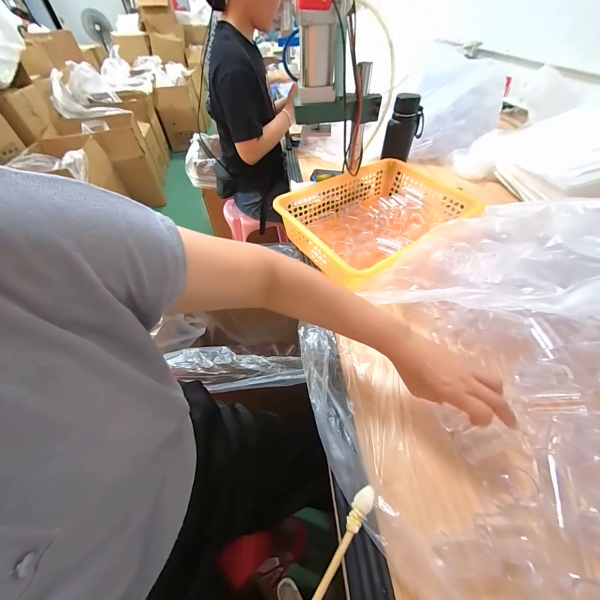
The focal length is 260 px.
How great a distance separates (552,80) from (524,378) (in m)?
1.365

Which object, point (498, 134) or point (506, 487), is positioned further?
point (498, 134)

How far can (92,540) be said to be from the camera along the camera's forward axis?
0.632 feet

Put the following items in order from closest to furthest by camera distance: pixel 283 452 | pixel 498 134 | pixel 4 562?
1. pixel 4 562
2. pixel 283 452
3. pixel 498 134

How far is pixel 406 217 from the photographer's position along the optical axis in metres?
0.705

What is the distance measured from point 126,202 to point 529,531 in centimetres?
52.5

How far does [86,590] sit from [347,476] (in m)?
0.252

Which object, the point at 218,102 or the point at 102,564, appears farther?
the point at 218,102

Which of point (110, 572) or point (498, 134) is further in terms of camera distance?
point (498, 134)

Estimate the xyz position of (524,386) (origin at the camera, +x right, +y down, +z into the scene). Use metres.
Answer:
(0.326, 0.125, 0.378)

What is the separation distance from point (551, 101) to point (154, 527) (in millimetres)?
1770

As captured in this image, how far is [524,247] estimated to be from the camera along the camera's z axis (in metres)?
0.422

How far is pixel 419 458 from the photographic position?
0.346 meters

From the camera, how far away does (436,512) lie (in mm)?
306

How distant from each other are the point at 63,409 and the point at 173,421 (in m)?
0.135

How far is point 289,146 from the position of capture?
112.7cm

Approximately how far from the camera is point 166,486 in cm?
27.0

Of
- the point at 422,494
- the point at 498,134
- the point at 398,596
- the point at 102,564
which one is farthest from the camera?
the point at 498,134

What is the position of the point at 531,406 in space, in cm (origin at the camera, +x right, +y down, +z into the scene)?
(32.4, 14.8, 36.4)

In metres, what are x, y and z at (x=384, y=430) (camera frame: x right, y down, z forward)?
(0.120, 0.186, 0.370)

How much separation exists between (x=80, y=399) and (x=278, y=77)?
8.930 ft

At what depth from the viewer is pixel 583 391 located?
1.145 ft

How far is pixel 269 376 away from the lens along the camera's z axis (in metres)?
0.552
